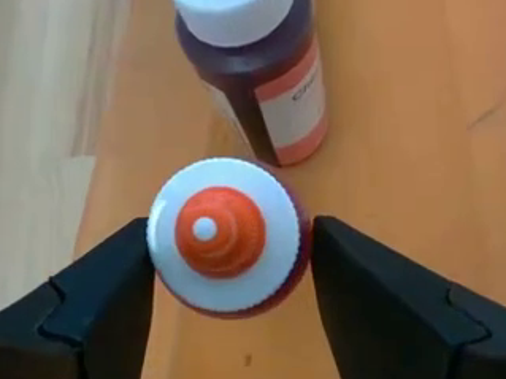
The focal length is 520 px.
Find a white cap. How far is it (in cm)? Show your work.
Pixel: (173, 259)
Opposite edges: (160, 270), (294, 203)
Span in pixels = √((294 − 160)² + (270 − 203)²) = 150 px
Real span ≈ 2.7 cm
Distance from the camera = focal length × real span ÷ span in pixels = 520 × 2.7 ÷ 150 = 9.4 cm
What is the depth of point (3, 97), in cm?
22.2
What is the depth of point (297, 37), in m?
0.12
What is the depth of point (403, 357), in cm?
6.9
